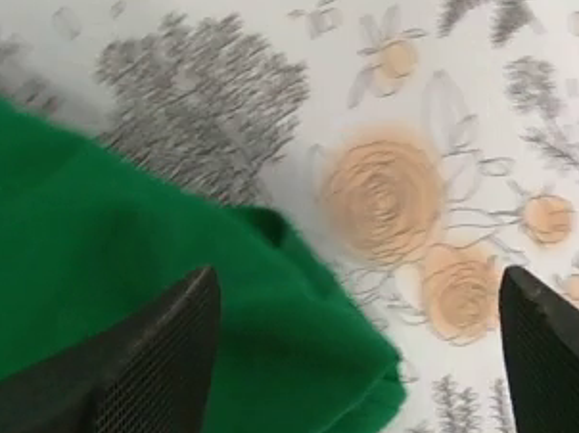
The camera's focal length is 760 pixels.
| the point at 338,85 distance from lens | 22.2cm. |
| range to the point at 100,284 | 17.3cm. |
| depth of the point at 104,430 | 8.8cm. |
| the point at 14,219 / the point at 338,85 distance | 9.9cm. |
| Euclidean the point at 100,284–the point at 486,171 | 12.4cm. |
| nearer to lens (the point at 298,259 / the point at 14,219) | The point at 14,219. |
| the point at 486,171 depth estimate | 23.4cm. |
